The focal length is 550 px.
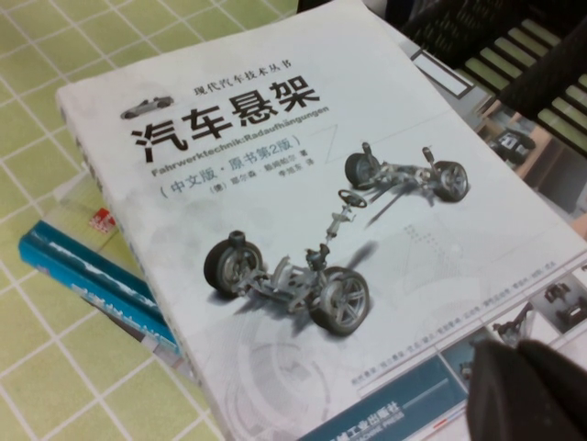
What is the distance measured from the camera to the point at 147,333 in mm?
293

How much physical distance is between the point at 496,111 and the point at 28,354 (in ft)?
1.07

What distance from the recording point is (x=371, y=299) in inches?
9.65

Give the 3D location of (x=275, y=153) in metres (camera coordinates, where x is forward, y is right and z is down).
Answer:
(0.287, -0.006, -0.038)

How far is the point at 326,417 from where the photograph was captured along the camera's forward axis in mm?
215

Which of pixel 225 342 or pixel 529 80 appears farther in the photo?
pixel 529 80

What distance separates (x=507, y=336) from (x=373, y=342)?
5.8cm

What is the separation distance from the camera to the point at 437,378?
228 millimetres

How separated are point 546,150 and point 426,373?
165 mm

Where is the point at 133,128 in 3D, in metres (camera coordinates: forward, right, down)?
(0.288, -0.079, -0.051)

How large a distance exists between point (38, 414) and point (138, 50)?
1.030 ft

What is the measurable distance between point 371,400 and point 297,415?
0.03m

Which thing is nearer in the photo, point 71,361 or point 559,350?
point 559,350

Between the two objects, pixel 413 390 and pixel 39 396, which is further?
pixel 39 396

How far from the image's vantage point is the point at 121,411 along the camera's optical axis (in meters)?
0.34

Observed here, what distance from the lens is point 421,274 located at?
0.25 m

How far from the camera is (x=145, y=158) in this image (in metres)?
0.28

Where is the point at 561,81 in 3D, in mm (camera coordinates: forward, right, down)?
(464, 228, -121)

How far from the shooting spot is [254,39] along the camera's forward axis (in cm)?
33.3

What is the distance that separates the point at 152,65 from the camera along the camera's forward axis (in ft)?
1.02

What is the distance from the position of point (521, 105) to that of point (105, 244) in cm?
30.8
